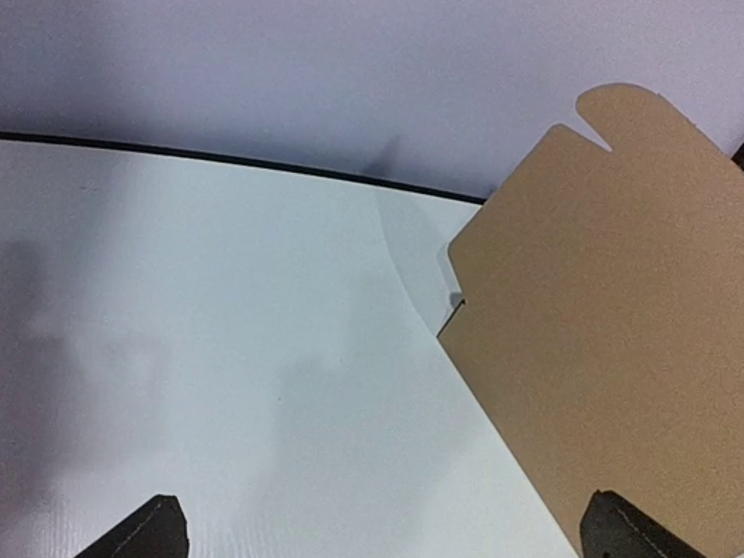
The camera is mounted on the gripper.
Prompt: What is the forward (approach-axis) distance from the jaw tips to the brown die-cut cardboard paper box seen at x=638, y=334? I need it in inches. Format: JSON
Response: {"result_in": 8.2}

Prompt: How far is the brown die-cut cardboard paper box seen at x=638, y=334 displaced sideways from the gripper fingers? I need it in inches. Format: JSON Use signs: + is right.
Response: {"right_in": 7.7}

